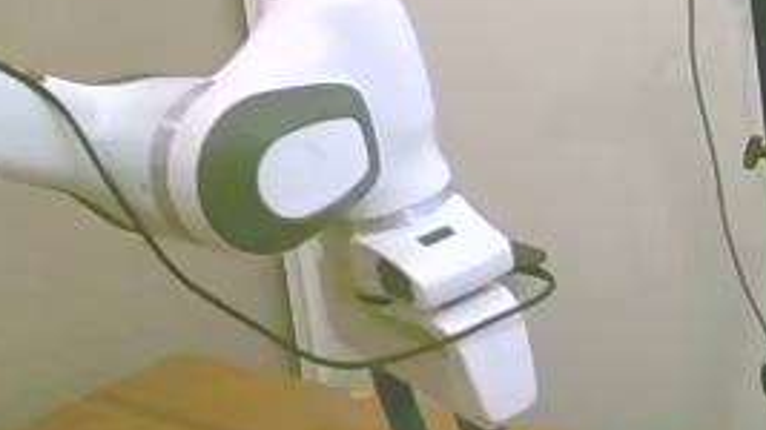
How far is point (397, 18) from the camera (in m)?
0.625
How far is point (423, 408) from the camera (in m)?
0.773
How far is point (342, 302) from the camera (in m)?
0.775
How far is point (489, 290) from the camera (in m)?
0.627
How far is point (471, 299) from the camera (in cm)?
62.2
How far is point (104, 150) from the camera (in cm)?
64.3
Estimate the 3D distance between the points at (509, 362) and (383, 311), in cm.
11.9
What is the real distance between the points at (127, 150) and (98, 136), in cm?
2.7
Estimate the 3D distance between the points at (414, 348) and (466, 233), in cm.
9.1
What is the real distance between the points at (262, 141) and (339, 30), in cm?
8.6
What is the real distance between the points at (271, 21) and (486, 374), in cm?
22.7
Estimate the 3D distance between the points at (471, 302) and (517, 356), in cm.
4.1
